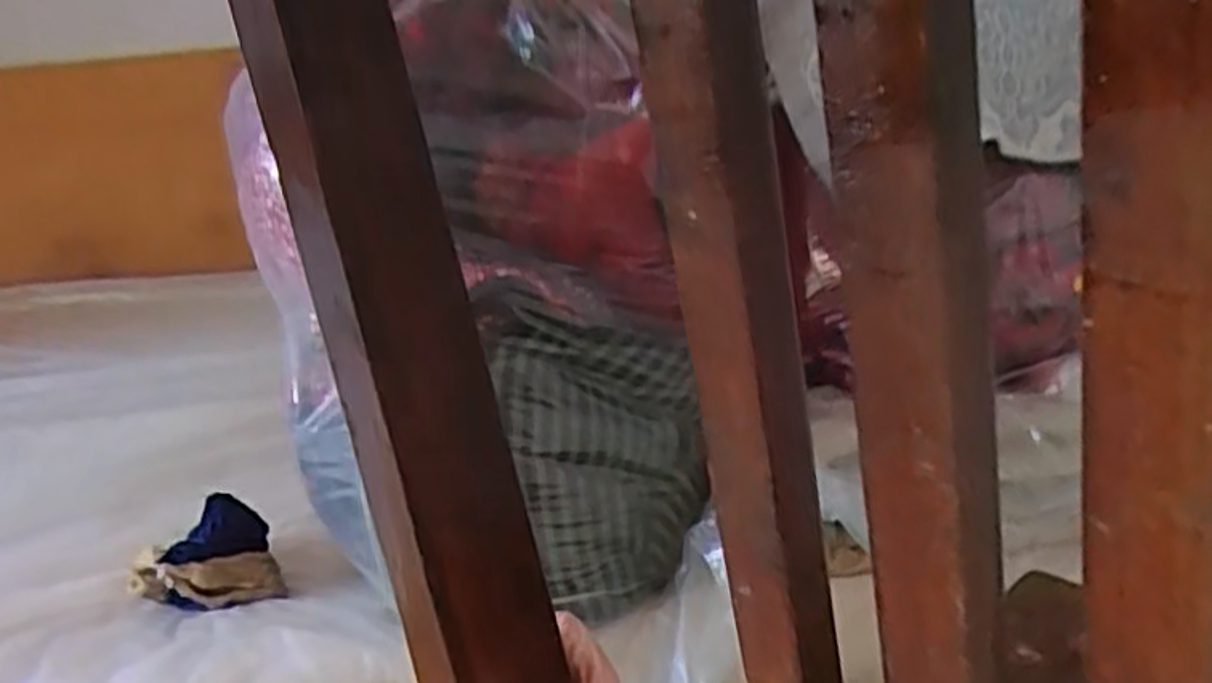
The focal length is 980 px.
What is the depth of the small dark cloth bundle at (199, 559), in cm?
76.9
